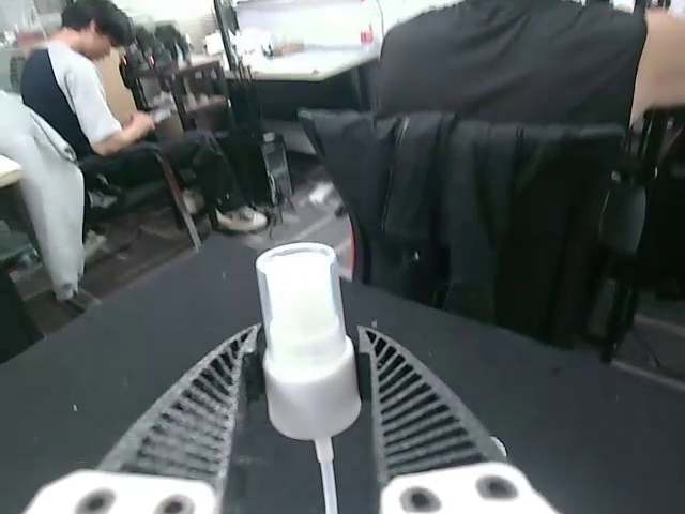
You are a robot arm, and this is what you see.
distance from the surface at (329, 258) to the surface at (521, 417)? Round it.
0.38 m
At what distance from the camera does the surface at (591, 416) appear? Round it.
0.42 m
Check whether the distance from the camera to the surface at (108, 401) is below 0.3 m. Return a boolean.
false
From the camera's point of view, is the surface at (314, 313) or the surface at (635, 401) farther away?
the surface at (635, 401)
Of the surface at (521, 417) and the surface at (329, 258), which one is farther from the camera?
the surface at (521, 417)
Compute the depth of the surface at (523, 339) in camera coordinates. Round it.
0.50 m
